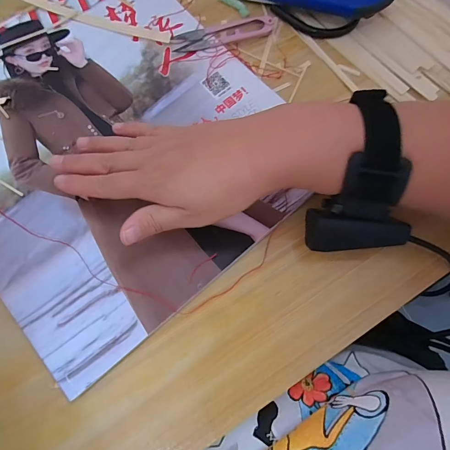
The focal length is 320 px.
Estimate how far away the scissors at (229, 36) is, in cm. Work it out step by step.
Edge pixels: (170, 45), (276, 22)
Physical size parallel to the image plane ~ 10.6 cm
Apparent size = sqrt((276 - 170)**2 + (45 - 22)**2) = 108 px
Distance from the camera = focal length * physical size / apparent size = 320 * 10.6 / 108 = 31.4 cm
